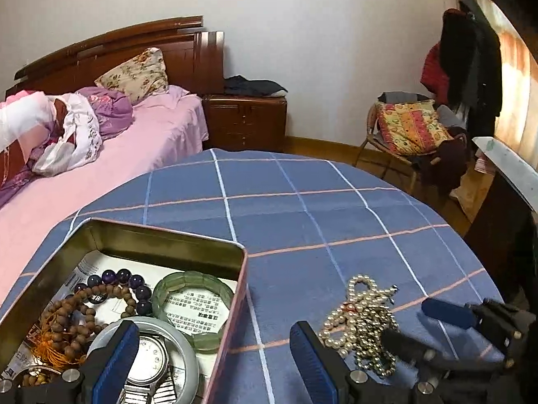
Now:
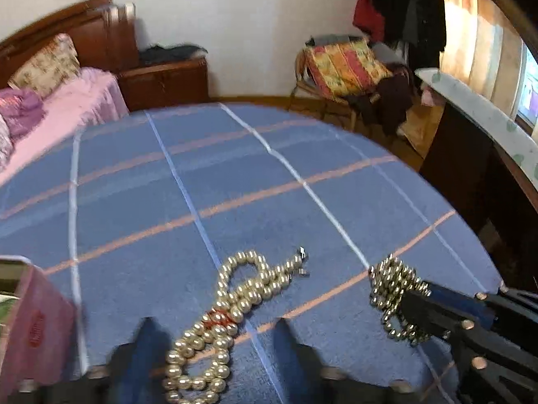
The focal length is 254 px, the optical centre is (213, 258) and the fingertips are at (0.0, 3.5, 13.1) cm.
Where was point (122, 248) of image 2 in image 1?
[277, 254]
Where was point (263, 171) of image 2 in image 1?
[364, 222]
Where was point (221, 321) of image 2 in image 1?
[352, 309]
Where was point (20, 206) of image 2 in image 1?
[170, 202]
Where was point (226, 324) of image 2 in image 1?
[354, 312]
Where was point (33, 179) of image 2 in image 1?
[176, 182]
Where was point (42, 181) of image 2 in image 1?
[190, 187]
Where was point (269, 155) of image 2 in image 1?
[367, 211]
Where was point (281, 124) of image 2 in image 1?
[374, 187]
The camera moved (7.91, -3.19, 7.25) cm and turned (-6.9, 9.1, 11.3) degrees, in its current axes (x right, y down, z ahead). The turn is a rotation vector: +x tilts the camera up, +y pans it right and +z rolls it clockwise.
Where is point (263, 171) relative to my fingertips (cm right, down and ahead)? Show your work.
Same point in image 1: (364, 222)
Lens distortion: too large to triangulate
Depth ≈ 20.0 cm
Right of the camera ≈ 4.2 cm
Down from the camera ≈ -7.2 cm
From the fingertips = (right, down, depth) - fingertips = (4.2, -7.2, 20.0) - (0.0, 3.5, 13.1) = (4.2, -10.7, 6.9) cm
Between the fingers? no
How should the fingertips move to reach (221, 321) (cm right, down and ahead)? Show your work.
Same point in image 1: (352, 309)
Lens distortion: too large to triangulate
Depth ≈ 12.4 cm
Right of the camera = (x - centre x) * depth / focal length = (221 - 213) * 12.4 / 254 = 0.4 cm
Down from the camera = (y - centre y) * depth / focal length = (321 - 258) * 12.4 / 254 = 3.1 cm
From the fingertips = (right, down, depth) - fingertips = (0.4, 3.1, 12.4) - (0.0, 3.5, 13.1) = (0.4, -0.4, -0.7) cm
Between the fingers? yes
